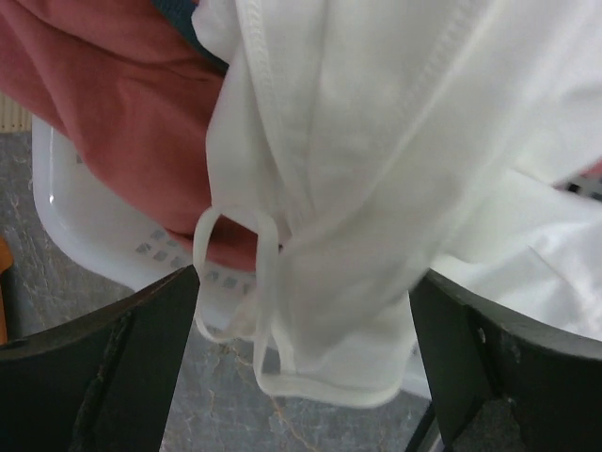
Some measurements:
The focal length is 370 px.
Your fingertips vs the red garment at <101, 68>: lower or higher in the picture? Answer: The fingertips are lower in the picture.
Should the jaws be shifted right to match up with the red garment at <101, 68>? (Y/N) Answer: N
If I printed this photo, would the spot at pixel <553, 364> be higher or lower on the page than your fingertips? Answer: The spot at pixel <553, 364> is lower in the photo.
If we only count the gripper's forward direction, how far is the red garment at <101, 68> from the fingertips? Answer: 64 mm ahead.
